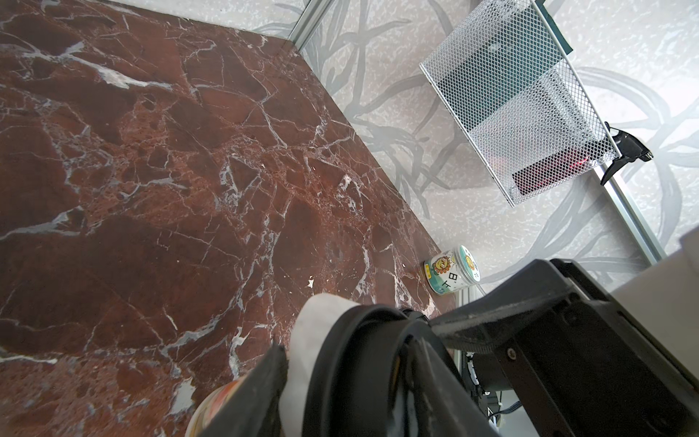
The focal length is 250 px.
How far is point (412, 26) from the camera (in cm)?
55.6
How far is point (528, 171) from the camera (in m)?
0.496
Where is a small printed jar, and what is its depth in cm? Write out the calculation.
Position in the image: (452, 272)
Opposite edges: (427, 279), (475, 262)
Size in pixels = √((475 − 427)² + (279 − 262)²) = 51 px
True size ≈ 10.6 cm
Depth = focal length × true size ÷ size in pixels = 250 × 10.6 ÷ 51 = 52.0 cm
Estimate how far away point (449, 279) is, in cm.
51.1
